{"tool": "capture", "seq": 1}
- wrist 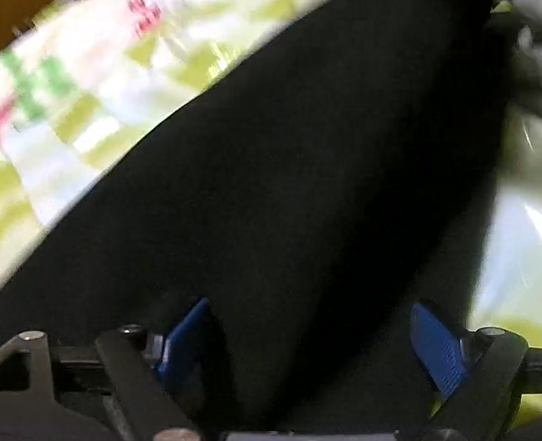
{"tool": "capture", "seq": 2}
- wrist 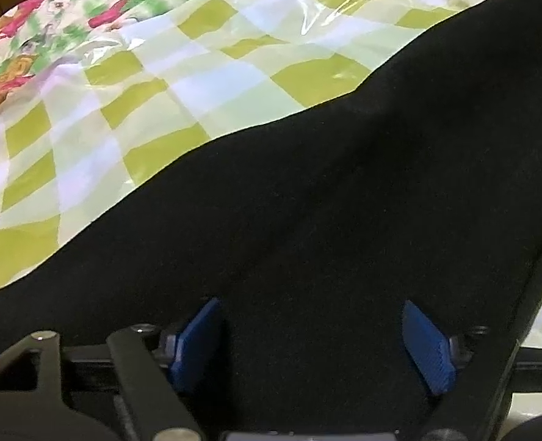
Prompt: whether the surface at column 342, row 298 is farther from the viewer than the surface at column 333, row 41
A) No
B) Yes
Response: A

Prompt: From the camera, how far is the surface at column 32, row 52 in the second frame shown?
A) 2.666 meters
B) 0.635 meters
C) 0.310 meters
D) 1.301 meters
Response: B

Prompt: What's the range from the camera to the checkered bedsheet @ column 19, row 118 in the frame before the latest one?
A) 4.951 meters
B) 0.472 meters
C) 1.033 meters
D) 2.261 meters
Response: B

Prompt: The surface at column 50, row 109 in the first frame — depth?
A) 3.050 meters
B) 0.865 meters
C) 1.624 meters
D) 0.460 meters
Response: D

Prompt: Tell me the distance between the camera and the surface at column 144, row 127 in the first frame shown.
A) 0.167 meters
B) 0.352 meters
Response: B

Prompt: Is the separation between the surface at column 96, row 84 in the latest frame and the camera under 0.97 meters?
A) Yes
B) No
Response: A

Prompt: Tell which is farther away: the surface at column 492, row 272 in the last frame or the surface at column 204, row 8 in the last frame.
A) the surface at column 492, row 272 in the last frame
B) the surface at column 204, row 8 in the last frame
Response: B

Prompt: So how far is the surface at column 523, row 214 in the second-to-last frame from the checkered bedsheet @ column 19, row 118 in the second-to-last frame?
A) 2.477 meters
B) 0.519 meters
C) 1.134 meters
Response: B

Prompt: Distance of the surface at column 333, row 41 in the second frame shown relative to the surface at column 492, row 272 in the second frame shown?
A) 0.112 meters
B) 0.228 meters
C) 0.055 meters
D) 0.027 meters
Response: B

